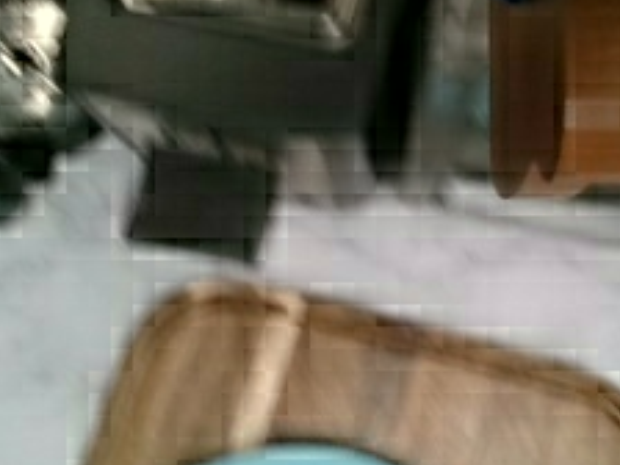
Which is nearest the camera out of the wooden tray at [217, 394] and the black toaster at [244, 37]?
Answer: I'd say the black toaster.
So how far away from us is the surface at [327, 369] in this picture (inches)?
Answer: Looks like 19.3 inches.
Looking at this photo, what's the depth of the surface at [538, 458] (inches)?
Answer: The surface at [538, 458] sits about 18.6 inches away.
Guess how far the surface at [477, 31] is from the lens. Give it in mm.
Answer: The surface at [477, 31] sits about 306 millimeters away.
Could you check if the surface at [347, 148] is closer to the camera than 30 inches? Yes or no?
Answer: yes
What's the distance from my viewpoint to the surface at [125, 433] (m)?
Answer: Looks like 0.495 meters.
